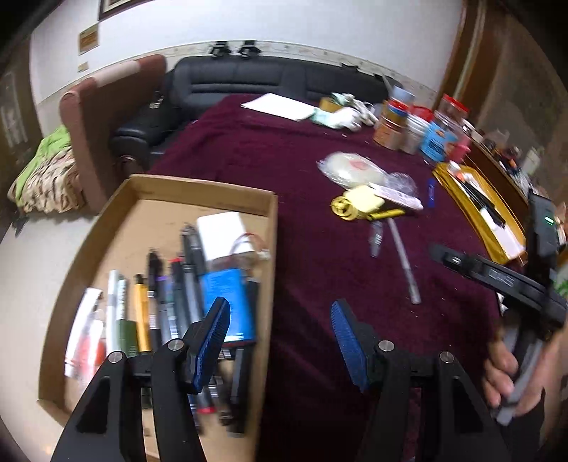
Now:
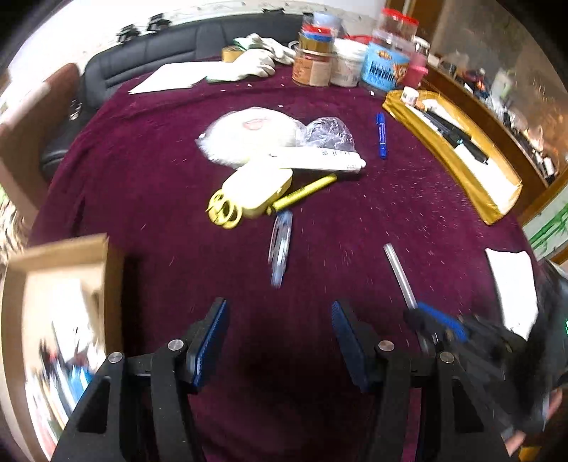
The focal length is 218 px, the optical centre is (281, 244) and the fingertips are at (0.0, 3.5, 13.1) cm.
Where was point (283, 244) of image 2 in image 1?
[378, 237]
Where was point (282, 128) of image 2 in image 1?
[375, 172]
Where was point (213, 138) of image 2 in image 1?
[330, 165]
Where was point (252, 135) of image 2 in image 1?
[357, 171]
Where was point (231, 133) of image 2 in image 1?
[343, 166]
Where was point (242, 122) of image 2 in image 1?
[350, 161]
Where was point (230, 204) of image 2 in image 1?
[347, 207]
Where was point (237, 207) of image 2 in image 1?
[353, 209]
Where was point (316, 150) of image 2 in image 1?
[395, 191]
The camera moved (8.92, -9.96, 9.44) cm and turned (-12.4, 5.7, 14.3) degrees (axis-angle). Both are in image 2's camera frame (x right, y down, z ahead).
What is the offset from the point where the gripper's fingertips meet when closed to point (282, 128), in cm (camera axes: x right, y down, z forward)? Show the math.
Same point in image 1: (375, 172)
Lens distortion: too large to triangulate
Depth ~ 23.1 cm
Right of the camera ~ 0.1 cm
Down from the camera ~ -13.7 cm
Offset = (right, down, depth) - fingertips = (0.1, -13.7, 23.1) - (0.0, 3.5, 13.1) = (0.1, -17.2, 10.0) cm
Between the fingers? no
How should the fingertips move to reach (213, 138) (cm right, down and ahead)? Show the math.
Same point in image 1: (330, 165)
Lens distortion: too large to triangulate
Depth ~ 23.0 cm
Right of the camera ~ -8.1 cm
Down from the camera ~ -12.7 cm
Offset = (right, down, depth) - fingertips = (-8.1, -12.7, 23.0) - (0.0, 3.5, 13.1) = (-8.1, -16.2, 9.9) cm
Between the fingers? no
